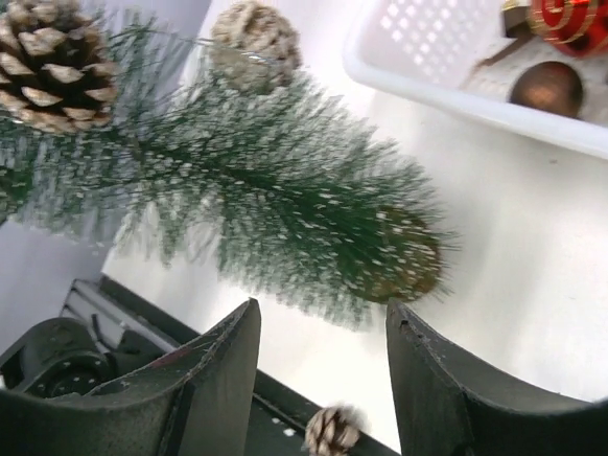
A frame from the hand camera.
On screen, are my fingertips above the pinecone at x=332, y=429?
yes
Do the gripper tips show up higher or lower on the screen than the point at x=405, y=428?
higher
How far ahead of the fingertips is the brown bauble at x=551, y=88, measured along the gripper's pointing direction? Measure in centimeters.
16.6 cm
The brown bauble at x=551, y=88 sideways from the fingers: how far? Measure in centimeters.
14.2 cm right
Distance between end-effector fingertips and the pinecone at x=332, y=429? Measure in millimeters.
195 mm
